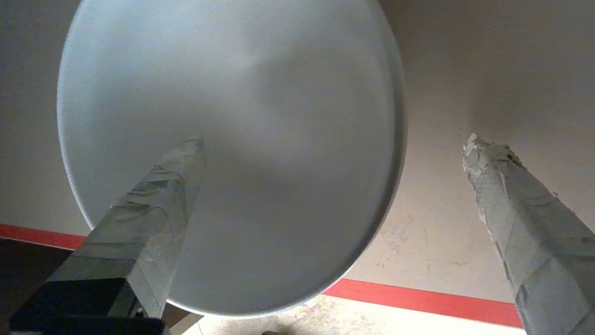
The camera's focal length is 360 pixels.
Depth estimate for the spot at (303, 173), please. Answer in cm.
approx. 14.4 cm
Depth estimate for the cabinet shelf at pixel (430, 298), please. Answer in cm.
approx. 14.4 cm
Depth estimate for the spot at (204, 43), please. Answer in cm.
approx. 13.9 cm
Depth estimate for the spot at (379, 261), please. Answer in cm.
approx. 15.2 cm
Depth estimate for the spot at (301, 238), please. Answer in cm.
approx. 12.2 cm
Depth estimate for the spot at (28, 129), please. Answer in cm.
approx. 22.1 cm
